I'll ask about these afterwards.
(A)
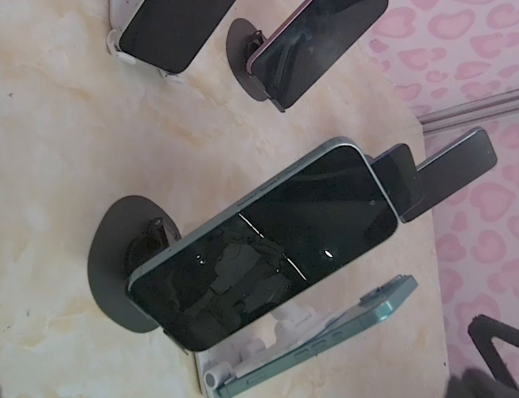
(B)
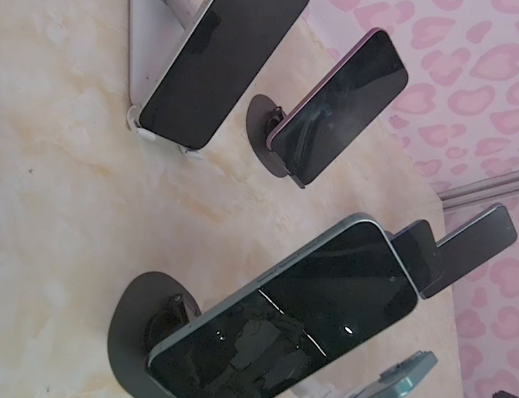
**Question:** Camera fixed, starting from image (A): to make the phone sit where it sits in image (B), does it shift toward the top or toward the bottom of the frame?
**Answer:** toward the bottom

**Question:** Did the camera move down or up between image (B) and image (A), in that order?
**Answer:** down

